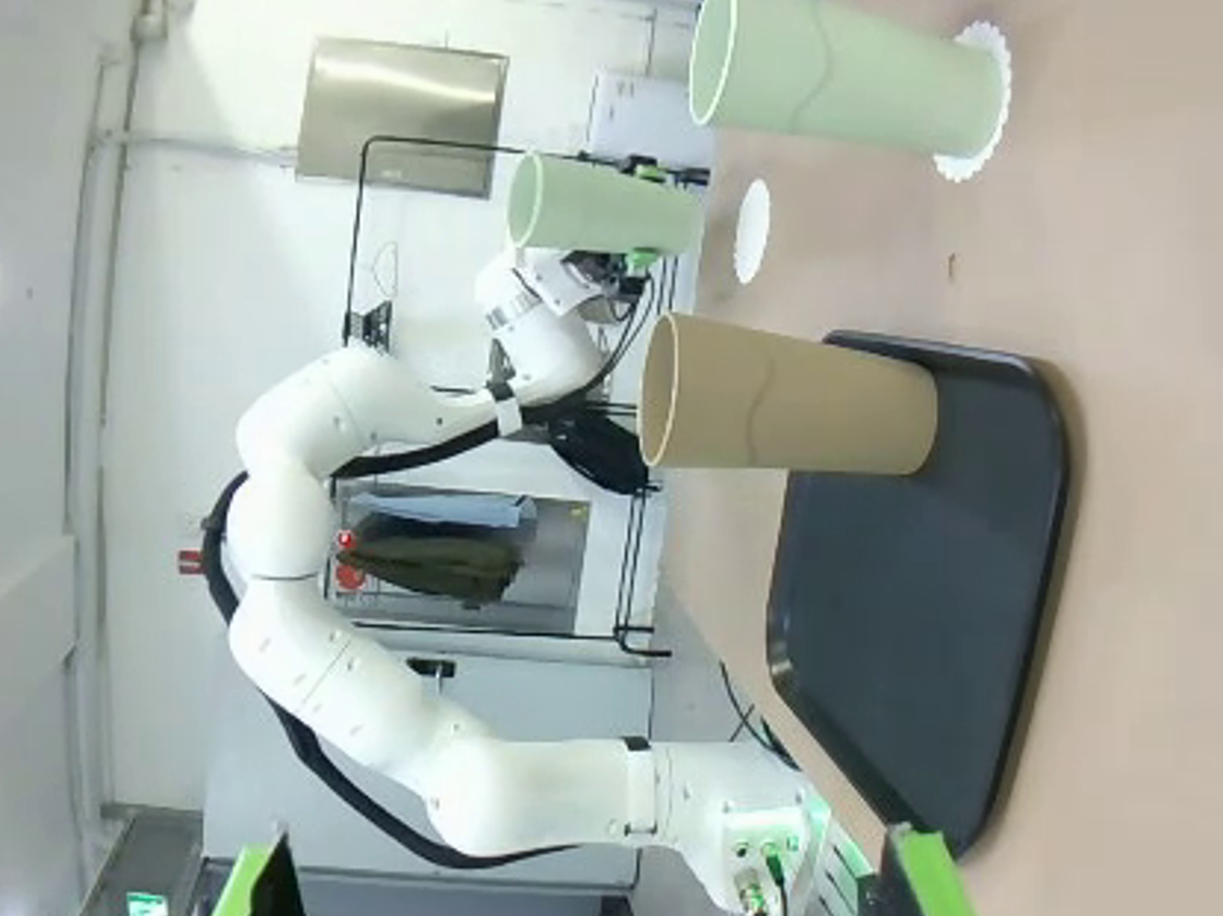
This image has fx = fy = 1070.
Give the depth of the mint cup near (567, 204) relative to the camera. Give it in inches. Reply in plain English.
The mint cup near (567, 204) sits 35.6 inches from the camera.

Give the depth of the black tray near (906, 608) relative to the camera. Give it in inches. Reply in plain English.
The black tray near (906, 608) sits 23.7 inches from the camera.

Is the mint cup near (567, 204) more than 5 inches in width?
No.

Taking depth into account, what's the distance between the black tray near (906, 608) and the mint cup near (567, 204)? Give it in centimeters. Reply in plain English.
The black tray near (906, 608) and the mint cup near (567, 204) sit about 49.9 centimeters from each other.

